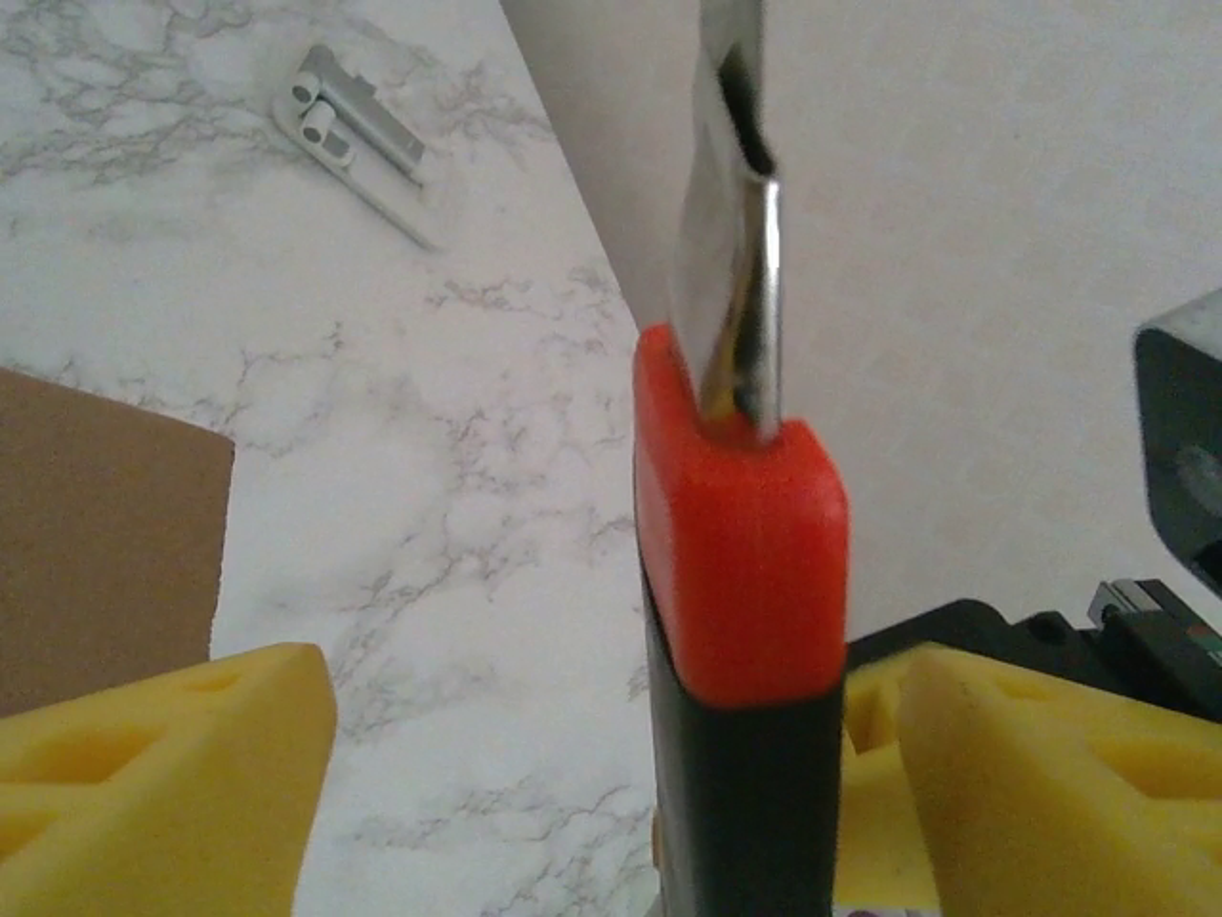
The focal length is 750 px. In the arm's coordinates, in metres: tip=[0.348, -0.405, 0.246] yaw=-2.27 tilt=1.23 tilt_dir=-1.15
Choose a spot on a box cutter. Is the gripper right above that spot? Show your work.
Box cutter: at (739, 495)
Where the gripper would land: (26, 775)
Gap right in the picture ≈ -0.032 m (measured parallel to the ground, though from here the point appears right of the landing spot)
Gap up in the picture ≈ 0.004 m
Picture right, in the arm's axes = (cos(yaw), sin(yaw)) = (cos(-2.27), sin(-2.27)) = (-0.644, -0.765)
Picture up, in the arm's axes = (-sin(yaw), cos(yaw)) = (0.765, -0.644)
Move = gap right × picture right + gap up × picture up = -0.032 × (-0.644, -0.765) + 0.004 × (0.765, -0.644) = (0.024, 0.022) m
Target = tip + move = (0.348, -0.405) + (0.024, 0.022) = (0.372, -0.383) m
Length of the move = √(0.024² + 0.022²) = 0.033 m
Lined up (within 0.02 m)? 0.033 ≥ 0.02, so no
